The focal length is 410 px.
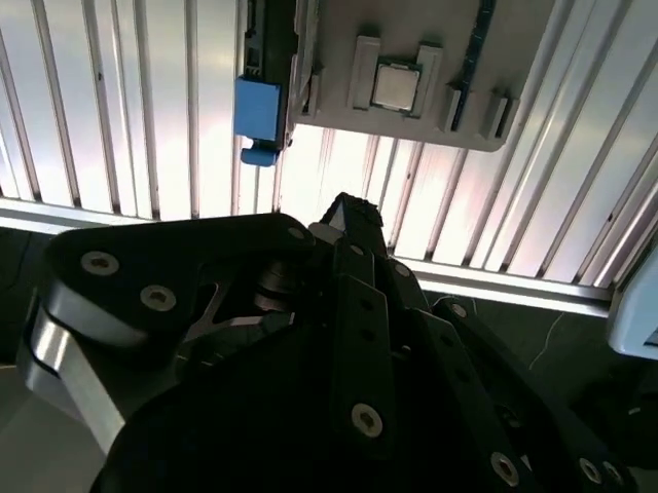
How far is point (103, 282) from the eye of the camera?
70 mm

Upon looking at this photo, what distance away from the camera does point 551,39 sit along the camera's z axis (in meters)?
0.31

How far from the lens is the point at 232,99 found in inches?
13.82

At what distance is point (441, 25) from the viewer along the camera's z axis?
0.30 metres

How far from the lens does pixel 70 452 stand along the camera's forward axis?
4.607 ft

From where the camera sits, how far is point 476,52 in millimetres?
293

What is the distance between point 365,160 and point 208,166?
146mm

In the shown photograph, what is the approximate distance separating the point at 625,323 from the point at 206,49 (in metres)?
0.47

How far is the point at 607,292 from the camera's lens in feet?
1.42

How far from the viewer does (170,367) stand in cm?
7.4

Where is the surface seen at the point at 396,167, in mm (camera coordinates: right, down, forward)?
(63, -70, 372)

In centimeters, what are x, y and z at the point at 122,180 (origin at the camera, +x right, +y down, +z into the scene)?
(-19.8, -6.2, 39.2)

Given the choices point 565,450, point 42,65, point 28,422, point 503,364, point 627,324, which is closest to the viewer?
point 565,450

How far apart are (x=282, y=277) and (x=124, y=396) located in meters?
0.05

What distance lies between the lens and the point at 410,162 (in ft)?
1.22

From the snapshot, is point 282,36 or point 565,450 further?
point 282,36

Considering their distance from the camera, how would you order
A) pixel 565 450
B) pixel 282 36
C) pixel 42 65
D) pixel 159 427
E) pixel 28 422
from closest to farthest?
pixel 159 427 → pixel 565 450 → pixel 282 36 → pixel 42 65 → pixel 28 422

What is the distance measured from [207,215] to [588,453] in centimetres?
37.9

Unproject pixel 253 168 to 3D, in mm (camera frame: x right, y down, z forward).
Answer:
(-68, -70, 380)

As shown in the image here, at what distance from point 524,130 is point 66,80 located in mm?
396

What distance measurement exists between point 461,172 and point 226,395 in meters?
0.35

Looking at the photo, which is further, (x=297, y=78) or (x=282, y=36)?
(x=297, y=78)

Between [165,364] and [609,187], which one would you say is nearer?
[165,364]
